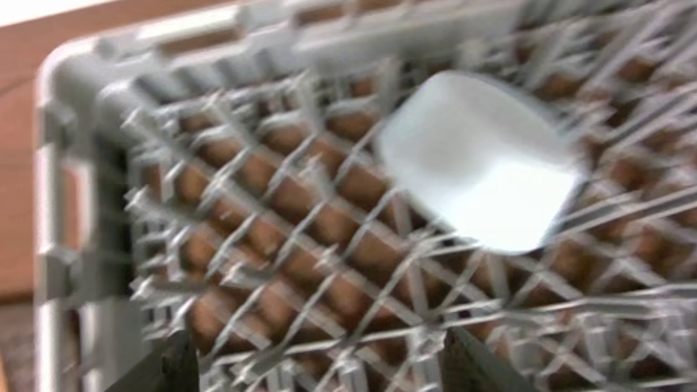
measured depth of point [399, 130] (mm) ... 243
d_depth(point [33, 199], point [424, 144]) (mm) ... 122
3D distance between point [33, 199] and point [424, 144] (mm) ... 335
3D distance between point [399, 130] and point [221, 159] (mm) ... 159
